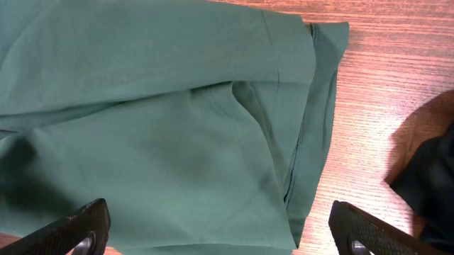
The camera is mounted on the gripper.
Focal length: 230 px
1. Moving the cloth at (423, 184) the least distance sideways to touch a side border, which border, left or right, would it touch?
right
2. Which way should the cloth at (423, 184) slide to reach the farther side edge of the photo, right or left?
left
